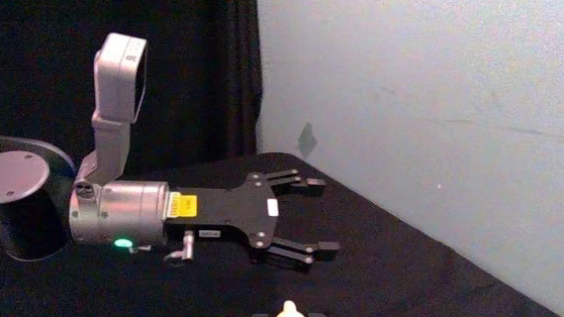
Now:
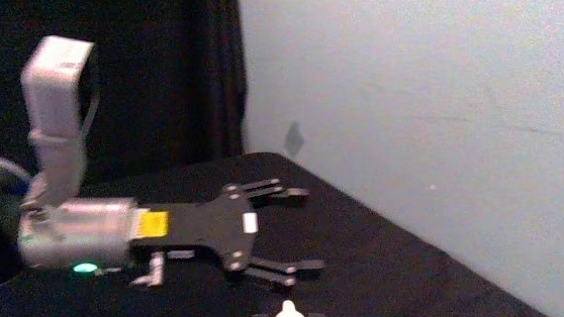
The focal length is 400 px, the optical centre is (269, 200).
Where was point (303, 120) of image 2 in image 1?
[316, 122]
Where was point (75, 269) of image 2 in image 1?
[115, 243]
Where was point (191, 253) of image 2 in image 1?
[218, 234]
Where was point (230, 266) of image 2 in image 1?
[256, 244]
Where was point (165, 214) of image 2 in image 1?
[196, 197]
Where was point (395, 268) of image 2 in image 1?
[403, 260]
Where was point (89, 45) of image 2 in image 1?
[145, 42]
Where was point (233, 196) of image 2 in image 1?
[258, 183]
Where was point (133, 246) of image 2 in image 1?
[167, 225]
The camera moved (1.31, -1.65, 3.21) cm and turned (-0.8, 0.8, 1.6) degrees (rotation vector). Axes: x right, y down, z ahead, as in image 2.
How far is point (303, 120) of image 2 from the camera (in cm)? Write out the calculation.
Match in image 1: (316, 122)
Lens distortion: small
With the camera's turn undone = (316, 122) rotated by (0.8, -0.8, -1.6) degrees = (308, 115)
Parallax in x = 308 - 303 = 5 px, too small to triangulate
Estimated depth ≈ 73.5 cm
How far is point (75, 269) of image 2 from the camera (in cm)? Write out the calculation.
Match in image 1: (115, 243)
Lens distortion: small
With the camera's turn undone = (115, 243) rotated by (0.8, -0.8, -1.6) degrees = (110, 242)
Parallax in x = 110 - 75 = 35 px
Pixels from centre = 110 - 269 = -159 px
Depth = (focal length × move right - pixels from centre × move ahead) / parallax = (400 × 1.31 - (-159) × 3.21) / 35 = (524 - (-510.39)) / 35 = 1034.39 / 35 = 29.6 cm
